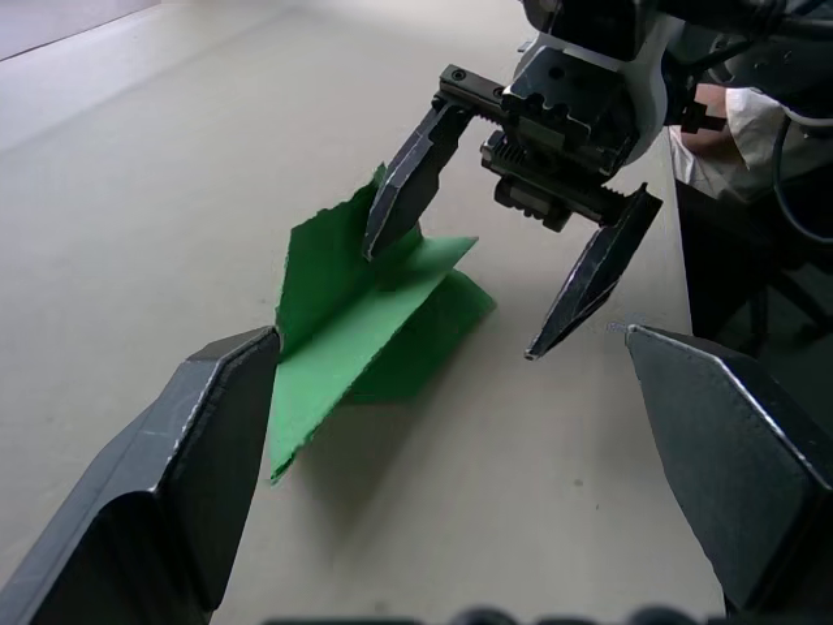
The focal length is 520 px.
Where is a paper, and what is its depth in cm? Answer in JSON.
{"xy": [345, 306], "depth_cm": 21.1}
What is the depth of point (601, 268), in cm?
17.6
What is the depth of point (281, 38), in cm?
40.8
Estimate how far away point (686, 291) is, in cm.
29.5
